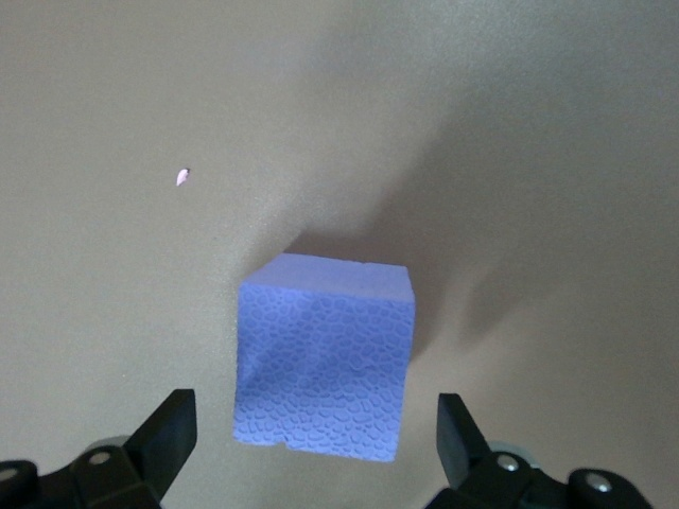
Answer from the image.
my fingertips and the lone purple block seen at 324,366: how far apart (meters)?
About 0.036 meters.
